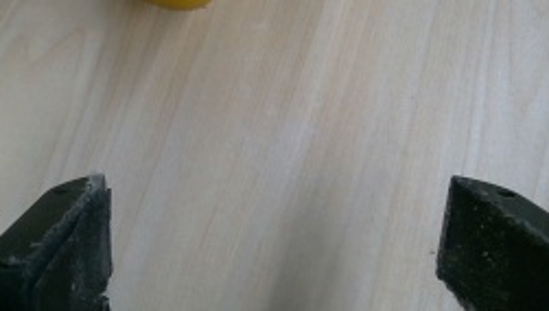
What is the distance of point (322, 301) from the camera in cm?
15.8

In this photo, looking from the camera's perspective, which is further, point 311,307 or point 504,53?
point 504,53

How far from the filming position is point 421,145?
0.174 m

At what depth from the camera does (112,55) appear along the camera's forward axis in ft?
0.592

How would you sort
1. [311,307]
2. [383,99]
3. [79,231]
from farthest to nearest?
[383,99] → [311,307] → [79,231]

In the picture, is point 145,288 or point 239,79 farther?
point 239,79

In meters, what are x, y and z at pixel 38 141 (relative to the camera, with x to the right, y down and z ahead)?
(-0.088, -0.005, 0.169)

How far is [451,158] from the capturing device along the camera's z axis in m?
0.173

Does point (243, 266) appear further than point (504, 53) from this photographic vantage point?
No

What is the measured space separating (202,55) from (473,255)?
0.125m

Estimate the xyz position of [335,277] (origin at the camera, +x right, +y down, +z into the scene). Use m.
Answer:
(0.020, 0.041, 0.160)

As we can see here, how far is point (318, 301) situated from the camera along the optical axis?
15.8cm

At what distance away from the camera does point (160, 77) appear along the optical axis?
179 mm

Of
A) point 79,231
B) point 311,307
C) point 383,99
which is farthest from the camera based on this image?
point 383,99

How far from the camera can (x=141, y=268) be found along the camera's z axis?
0.159 metres

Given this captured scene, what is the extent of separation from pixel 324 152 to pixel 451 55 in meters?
0.061

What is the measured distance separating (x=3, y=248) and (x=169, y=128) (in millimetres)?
111

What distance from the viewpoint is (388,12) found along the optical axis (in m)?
0.189

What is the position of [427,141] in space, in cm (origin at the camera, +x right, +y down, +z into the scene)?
(5.4, -0.5, 17.4)

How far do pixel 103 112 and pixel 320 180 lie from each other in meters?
0.084

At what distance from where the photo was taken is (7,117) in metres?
0.172

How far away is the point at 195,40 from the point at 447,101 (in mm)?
96

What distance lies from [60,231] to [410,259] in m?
0.123
